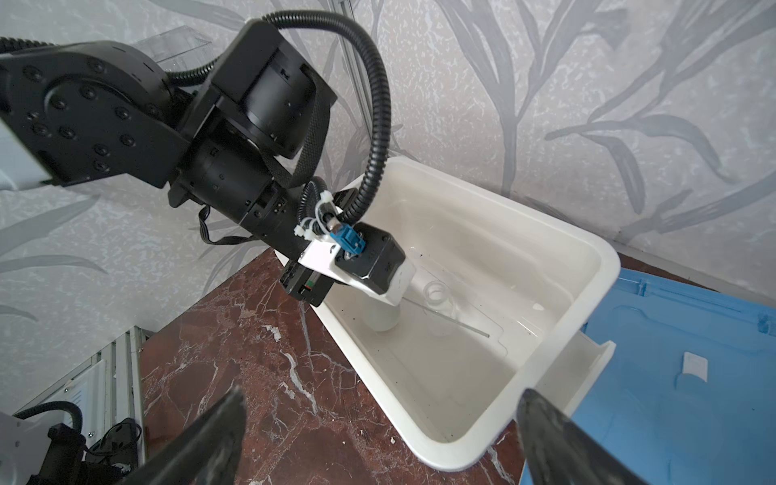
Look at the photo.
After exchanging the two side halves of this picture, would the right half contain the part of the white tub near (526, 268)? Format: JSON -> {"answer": "no"}
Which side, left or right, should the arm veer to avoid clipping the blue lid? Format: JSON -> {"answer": "left"}
